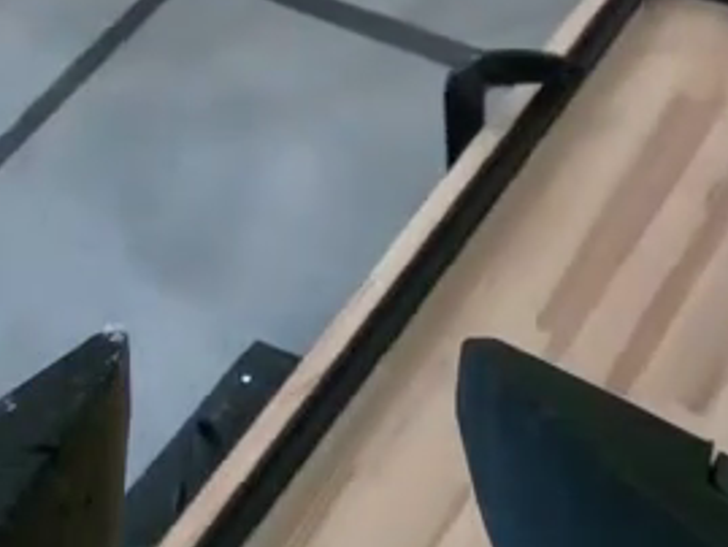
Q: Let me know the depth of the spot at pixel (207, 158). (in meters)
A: 1.878 m.
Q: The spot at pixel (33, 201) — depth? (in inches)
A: 73.7 in.
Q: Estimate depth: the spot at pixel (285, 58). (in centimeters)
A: 201.0 cm.
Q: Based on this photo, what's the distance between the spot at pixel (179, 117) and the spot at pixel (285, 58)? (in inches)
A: 11.1 in.
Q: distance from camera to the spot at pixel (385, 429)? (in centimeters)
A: 58.4 cm.
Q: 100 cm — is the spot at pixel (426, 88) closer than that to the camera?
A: No.
